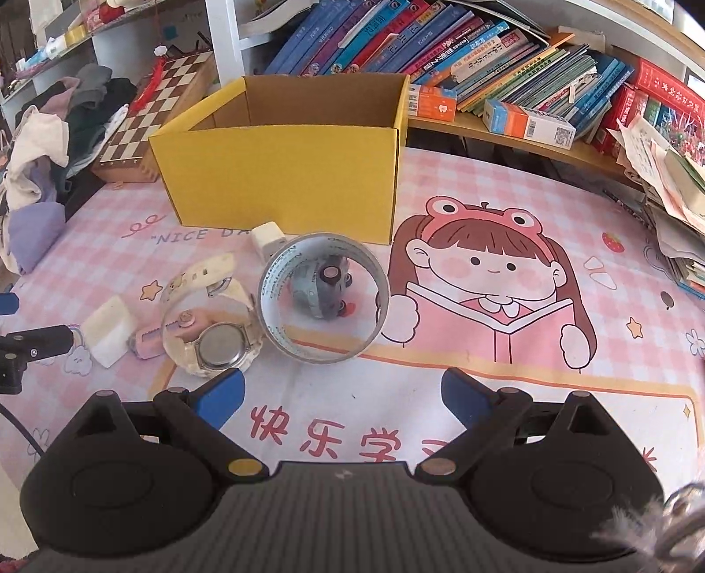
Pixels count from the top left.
**When you look at this picture and think about how far things are from the camera, which would you say is nearer, the small grey toy car at pixel column 324, row 287 or the charger at pixel column 266, row 236?**
the small grey toy car

**Looking at this photo, is the box at pixel column 281, row 176 farther from the camera than the watch at pixel column 215, row 335? Write 1 for yes and 0 for no.**
1

**Let me know the depth of the block at pixel column 108, row 331. Roughly is fine.**
0.22 metres

**The surface at column 384, row 385 nearer to the lens than the surface at column 371, row 320? Write 1 for yes and 0 for no.**
1

**Of the two, the surface at column 294, row 122 and the surface at column 248, row 387, which one is farther back?**
the surface at column 294, row 122

**From where the camera sits, does the surface at column 107, row 194 lie nearer than the surface at column 157, row 297? Write 1 for yes and 0 for no.**
0

**I'd like the distance from the camera to the surface at column 145, row 132. Roughly is fine.**
0.40 metres

